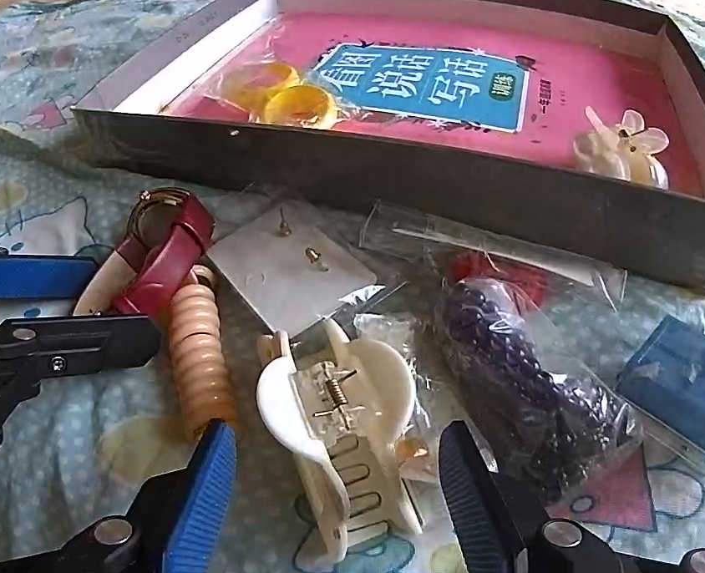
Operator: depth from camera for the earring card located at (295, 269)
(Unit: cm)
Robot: 18.1 cm
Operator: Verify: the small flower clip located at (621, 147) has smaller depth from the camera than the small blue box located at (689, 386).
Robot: No
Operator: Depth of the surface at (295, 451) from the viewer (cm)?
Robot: 11.9 cm
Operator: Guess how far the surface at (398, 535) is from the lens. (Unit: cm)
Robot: 13.1 cm
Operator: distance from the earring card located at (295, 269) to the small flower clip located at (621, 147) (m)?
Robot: 0.136 m
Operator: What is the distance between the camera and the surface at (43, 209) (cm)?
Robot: 23.1 cm
